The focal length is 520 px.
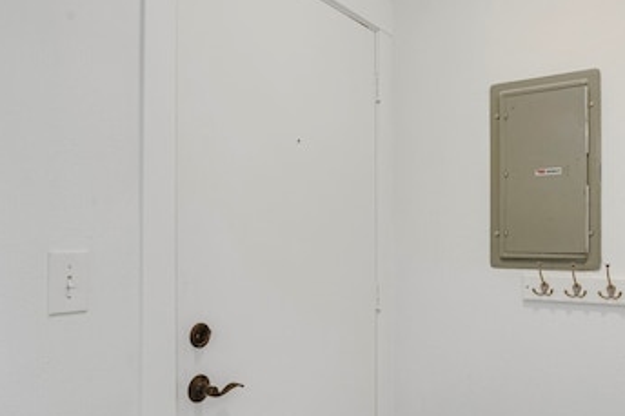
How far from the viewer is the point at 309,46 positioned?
69.3 inches

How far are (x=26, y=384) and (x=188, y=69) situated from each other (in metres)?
0.81

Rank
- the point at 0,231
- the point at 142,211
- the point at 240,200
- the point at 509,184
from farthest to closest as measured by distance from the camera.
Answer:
1. the point at 509,184
2. the point at 240,200
3. the point at 142,211
4. the point at 0,231

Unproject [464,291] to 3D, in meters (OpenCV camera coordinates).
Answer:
(0.57, 0.32, 1.88)

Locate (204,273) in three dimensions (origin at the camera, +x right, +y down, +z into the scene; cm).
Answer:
(-28, 18, 138)

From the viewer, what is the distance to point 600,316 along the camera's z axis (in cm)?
160

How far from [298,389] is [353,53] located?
120cm

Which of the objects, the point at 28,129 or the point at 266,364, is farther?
the point at 266,364

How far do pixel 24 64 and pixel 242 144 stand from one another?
1.83 ft

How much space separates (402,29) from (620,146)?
3.13ft

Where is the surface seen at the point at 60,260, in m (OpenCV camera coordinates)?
(-0.51, 0.11, 1.10)

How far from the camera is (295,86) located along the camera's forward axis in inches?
66.6

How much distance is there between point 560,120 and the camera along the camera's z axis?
1710 millimetres

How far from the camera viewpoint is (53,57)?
3.71 ft

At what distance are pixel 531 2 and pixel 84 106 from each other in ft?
4.85

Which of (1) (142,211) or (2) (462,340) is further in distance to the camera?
(2) (462,340)

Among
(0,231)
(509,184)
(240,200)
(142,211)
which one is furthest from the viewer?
(509,184)

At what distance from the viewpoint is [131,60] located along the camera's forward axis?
1.26 metres

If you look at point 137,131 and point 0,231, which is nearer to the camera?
point 0,231

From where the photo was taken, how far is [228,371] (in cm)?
142

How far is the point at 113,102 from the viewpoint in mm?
1216

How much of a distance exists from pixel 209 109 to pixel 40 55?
0.41m

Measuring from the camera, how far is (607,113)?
164 cm
